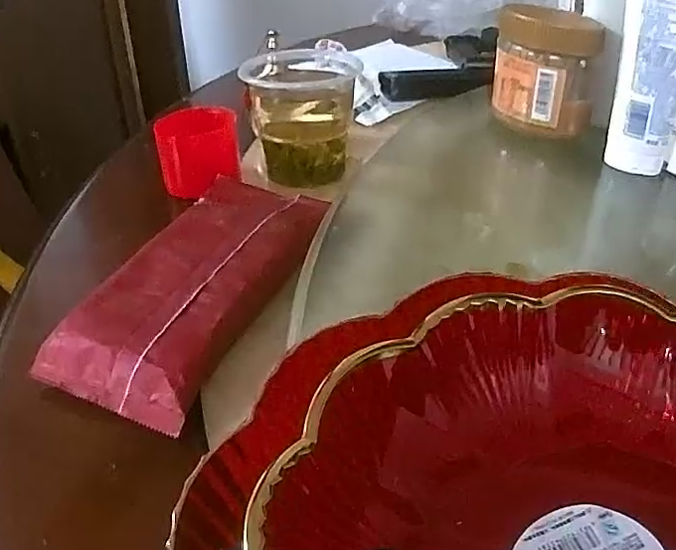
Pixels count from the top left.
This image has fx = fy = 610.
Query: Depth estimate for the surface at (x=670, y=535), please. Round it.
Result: Its depth is about 0.13 m.
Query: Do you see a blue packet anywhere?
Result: No.
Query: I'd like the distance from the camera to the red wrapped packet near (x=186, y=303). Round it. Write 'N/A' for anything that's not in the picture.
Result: Maybe 0.27 m.
